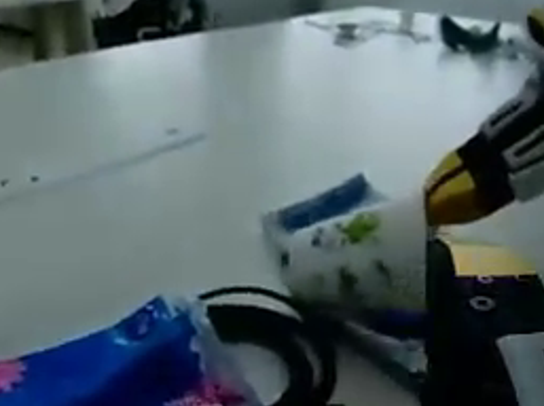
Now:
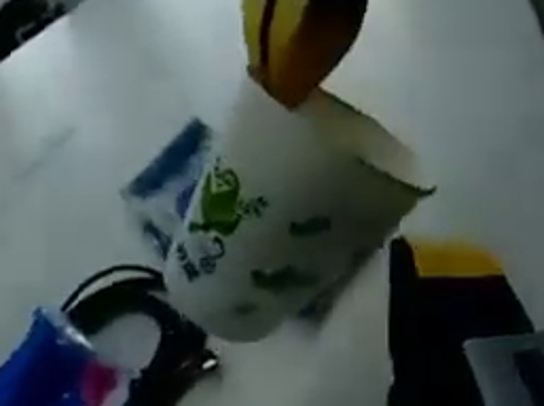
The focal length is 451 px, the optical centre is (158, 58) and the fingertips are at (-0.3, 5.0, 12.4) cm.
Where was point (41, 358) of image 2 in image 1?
[164, 355]
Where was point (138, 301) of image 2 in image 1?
[270, 335]
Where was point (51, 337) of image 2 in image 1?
[187, 331]
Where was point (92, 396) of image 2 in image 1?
out of view
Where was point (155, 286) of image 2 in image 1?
[288, 324]
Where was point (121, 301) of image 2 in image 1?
[250, 327]
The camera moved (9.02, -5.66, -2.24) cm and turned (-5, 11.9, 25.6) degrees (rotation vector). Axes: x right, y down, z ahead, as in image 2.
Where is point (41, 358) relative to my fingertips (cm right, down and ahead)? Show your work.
Match in image 1: (164, 355)
Lens distortion: too large to triangulate
Depth by eye: about 21.1 cm
Right of the camera: about -6.8 cm
Down from the camera: about 17.3 cm
Offset = (right, down, depth) - fingertips = (-6.8, 17.3, 21.1) - (-0.3, 5.0, 12.4) = (-6.5, 12.3, 8.7) cm
Is that point where the fingertips would close? no
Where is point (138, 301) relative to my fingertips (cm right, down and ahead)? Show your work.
Match in image 1: (270, 335)
Lens distortion: too large to triangulate
Depth by eye: about 28.0 cm
Right of the camera: about -1.4 cm
Down from the camera: about 16.8 cm
Offset = (right, down, depth) - fingertips = (-1.4, 16.8, 28.0) - (-0.3, 5.0, 12.4) = (-1.1, 11.8, 15.6) cm
Is that point where the fingertips would close? no
